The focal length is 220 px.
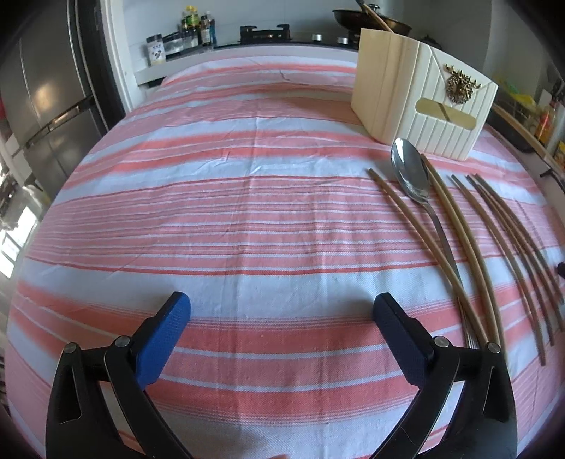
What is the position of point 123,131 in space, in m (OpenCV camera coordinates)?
(-0.247, -0.161, 0.249)

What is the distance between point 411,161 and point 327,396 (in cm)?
18.4

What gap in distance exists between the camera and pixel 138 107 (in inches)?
12.68

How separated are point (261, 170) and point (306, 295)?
0.348 feet

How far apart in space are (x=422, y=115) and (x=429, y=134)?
0.089 ft

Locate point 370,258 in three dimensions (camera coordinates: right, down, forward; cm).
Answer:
(5.5, 1.5, 12.4)

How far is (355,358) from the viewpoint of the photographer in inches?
3.57

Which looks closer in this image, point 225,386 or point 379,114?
point 225,386

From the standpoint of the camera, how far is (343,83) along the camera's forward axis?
1.099 feet

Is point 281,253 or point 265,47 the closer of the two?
point 281,253

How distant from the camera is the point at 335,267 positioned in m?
0.121

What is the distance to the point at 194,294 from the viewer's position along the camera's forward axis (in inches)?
4.38

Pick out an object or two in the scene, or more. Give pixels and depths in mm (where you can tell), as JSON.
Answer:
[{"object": "steel spoon", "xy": [411, 174], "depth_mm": 155}, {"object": "cream ribbed utensil box", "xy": [420, 102], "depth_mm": 151}, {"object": "fridge", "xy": [42, 106]}, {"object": "pink-and-white striped cloth", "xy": [247, 211], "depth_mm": 145}]

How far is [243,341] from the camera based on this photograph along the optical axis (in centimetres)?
9.7

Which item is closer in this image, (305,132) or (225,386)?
(225,386)

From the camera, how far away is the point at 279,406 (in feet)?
0.254

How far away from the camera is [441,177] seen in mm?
173

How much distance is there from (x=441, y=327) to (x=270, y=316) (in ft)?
0.334
